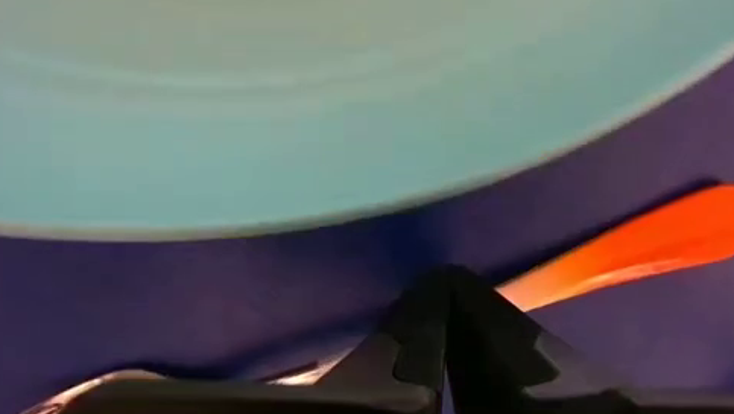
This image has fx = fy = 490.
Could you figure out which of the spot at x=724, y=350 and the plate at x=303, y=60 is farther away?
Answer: That would be the spot at x=724, y=350.
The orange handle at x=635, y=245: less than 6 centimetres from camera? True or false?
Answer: false
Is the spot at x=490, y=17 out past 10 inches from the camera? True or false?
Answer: false
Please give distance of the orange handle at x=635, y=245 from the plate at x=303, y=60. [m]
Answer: It's about 0.092 metres.
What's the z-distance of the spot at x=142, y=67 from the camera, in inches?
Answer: 4.0 inches or so.
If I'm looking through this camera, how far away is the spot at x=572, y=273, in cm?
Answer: The spot at x=572, y=273 sits about 11.9 centimetres away.
